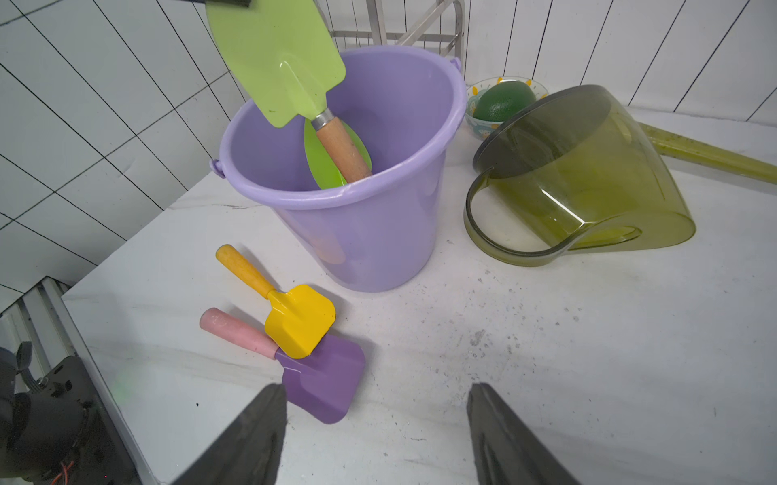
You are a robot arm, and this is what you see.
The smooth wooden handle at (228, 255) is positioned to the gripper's left.
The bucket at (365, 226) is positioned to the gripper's left.
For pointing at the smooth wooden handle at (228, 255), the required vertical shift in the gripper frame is down.
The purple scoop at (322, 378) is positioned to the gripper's left.
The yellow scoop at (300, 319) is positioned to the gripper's left.
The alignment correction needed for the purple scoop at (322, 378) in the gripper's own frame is 5.6 centimeters left and 14.6 centimeters down.
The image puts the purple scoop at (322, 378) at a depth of 27.1 centimeters.
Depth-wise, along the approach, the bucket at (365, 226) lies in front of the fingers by 13.1 centimeters.
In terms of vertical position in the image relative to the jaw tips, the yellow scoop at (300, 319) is further up.
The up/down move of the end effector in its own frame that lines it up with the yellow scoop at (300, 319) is 12.9 centimeters down.
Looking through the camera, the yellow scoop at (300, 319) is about 31.9 centimeters away.
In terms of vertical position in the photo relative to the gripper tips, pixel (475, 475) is further down.
